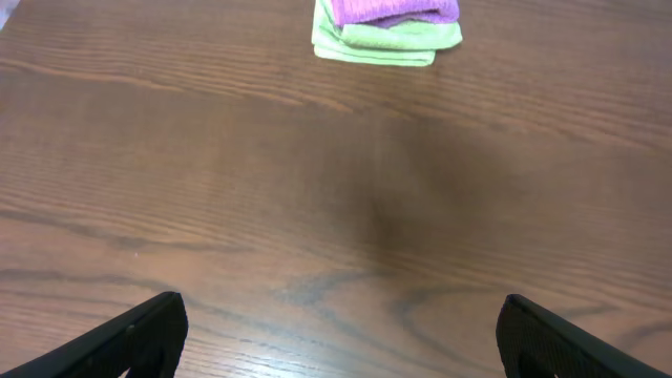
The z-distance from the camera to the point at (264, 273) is 35 cm.
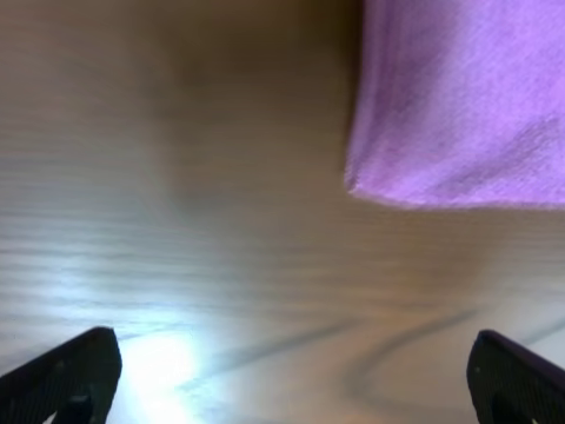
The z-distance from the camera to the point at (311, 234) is 20 cm.
